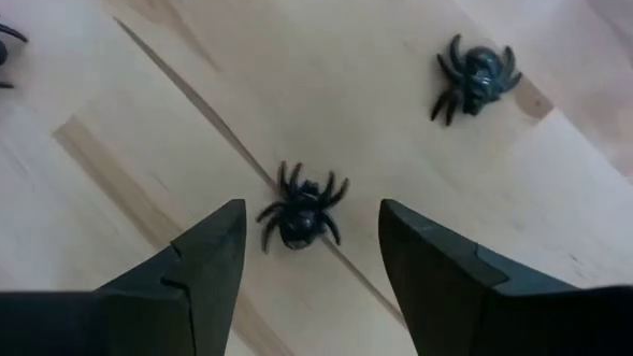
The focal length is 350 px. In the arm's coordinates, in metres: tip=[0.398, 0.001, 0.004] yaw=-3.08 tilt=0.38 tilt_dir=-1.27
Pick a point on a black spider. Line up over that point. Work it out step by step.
Black spider: pixel (302, 211)
Spot straight below the gripper: (318, 216)
Gap right in the picture ≈ -0.006 m
Gap up in the picture ≈ 0.001 m
Picture right, in the arm's axes = (cos(yaw), sin(yaw)) = (cos(-3.08), sin(-3.08)) = (-0.998, -0.062)
Picture up, in the arm's axes = (-sin(yaw), cos(yaw)) = (0.062, -0.998)
Move = gap right · picture right + gap up · picture up = -0.006 · (-0.998, -0.062) + 0.001 · (0.062, -0.998) = (0.006, -0.001) m
Target = tip + move = (0.398, 0.001) + (0.006, -0.001) = (0.404, 0.000) m
Length of the move = √(0.006² + (-0.001)²) = 0.006 m
Lined up already (within 0.02 m)? 0.006 < 0.02, so yes
